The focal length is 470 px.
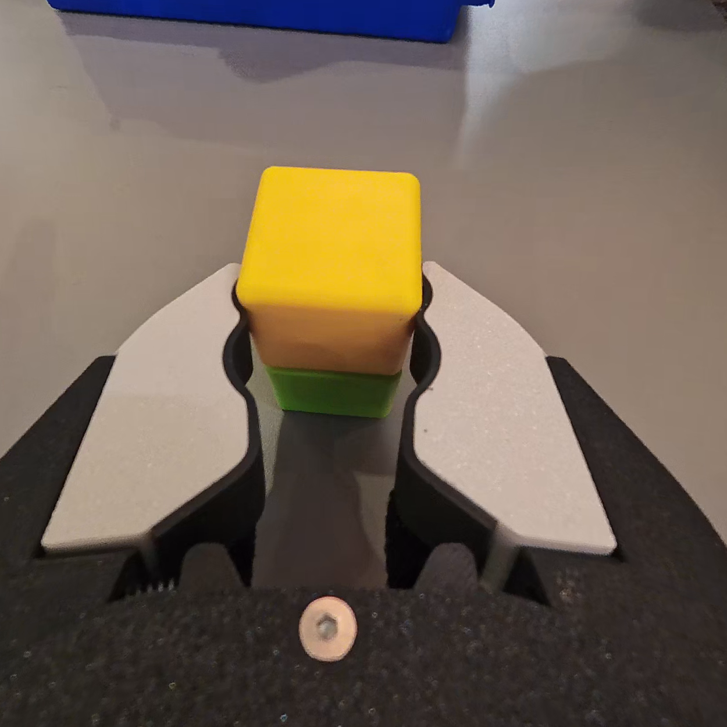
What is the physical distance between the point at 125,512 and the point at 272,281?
0.054 metres

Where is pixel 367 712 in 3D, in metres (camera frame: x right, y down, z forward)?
(0.000, 0.032, 0.048)

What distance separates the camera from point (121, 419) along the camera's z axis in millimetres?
78

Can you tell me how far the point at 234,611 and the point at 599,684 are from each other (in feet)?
0.121

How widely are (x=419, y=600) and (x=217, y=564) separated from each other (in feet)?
0.080

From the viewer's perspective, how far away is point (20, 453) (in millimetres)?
71

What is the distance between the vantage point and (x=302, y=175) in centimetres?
11.5

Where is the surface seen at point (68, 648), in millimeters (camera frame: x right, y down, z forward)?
(-30, 28, 50)

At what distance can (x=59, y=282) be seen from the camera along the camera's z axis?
193mm

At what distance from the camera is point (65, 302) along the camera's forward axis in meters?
0.189

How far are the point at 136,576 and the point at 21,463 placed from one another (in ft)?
0.086

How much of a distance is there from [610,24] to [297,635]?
0.380 meters

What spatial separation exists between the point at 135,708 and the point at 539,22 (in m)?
0.374

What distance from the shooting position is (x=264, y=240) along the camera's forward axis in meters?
0.106

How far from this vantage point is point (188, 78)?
0.250m

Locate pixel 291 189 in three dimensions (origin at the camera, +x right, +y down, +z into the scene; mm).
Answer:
(-19, -45, 113)

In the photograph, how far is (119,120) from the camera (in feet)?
0.765

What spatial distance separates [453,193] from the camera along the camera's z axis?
0.223 m
